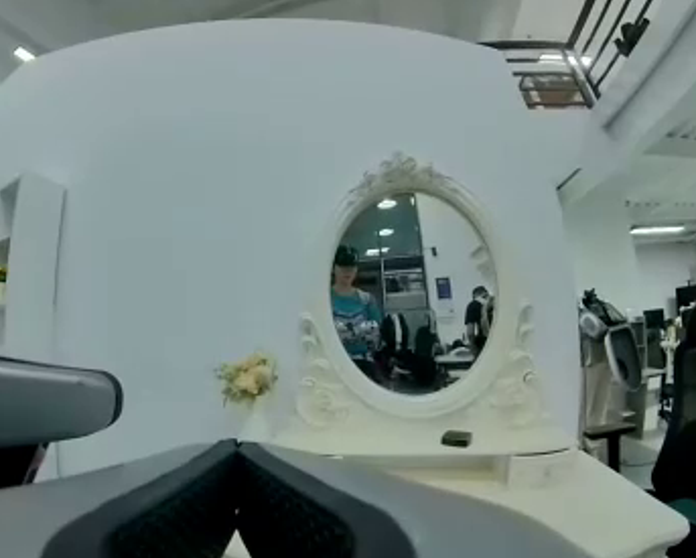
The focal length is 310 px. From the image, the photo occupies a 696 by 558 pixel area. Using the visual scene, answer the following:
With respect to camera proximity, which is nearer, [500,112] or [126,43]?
[500,112]

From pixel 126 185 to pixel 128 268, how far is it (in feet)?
1.25

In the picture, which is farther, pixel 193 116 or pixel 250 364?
pixel 193 116

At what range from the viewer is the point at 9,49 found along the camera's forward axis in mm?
1735

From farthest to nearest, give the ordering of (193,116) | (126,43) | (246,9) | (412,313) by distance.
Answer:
1. (246,9)
2. (126,43)
3. (193,116)
4. (412,313)

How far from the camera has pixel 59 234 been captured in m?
1.03

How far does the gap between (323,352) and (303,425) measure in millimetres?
215

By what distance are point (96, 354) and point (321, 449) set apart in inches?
38.20

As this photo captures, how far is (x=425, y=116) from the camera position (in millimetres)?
930

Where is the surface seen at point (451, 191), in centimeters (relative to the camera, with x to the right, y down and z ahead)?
(28.9, -23.5, 86.7)

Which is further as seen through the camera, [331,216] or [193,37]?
[193,37]

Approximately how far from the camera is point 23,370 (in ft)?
0.20

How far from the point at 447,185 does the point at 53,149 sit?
199.9cm

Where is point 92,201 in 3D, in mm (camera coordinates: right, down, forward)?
(-1120, -381, 1041)

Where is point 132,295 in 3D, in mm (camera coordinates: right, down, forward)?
(-785, 56, 941)

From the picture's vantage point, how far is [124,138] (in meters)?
1.07

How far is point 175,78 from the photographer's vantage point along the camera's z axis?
1095 millimetres

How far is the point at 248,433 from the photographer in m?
0.74

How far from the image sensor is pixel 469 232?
0.89m

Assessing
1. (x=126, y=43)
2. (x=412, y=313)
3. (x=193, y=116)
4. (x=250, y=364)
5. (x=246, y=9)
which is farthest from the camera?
(x=246, y=9)

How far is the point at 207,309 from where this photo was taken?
2.973 ft

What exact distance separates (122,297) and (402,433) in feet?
3.51

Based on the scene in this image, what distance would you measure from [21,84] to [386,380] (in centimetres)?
352.4
